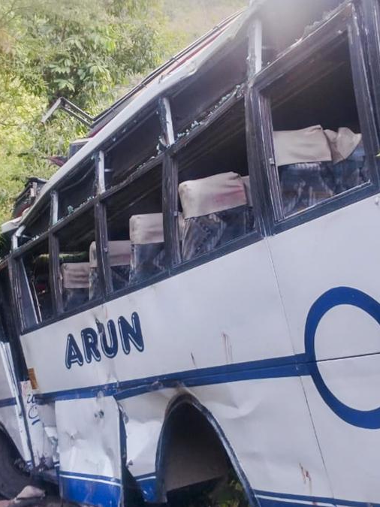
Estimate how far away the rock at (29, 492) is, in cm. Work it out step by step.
Opposite edges: (13, 498), (45, 493)
Real span ≈ 25.5 cm
Apparent span = sqrt((45 - 13)^2 + (498 - 493)^2) = 32 px
Focal length ≈ 710 px
Distance from the camera = focal length * real span / apparent span = 710 * 25.5 / 32 = 565.8 cm
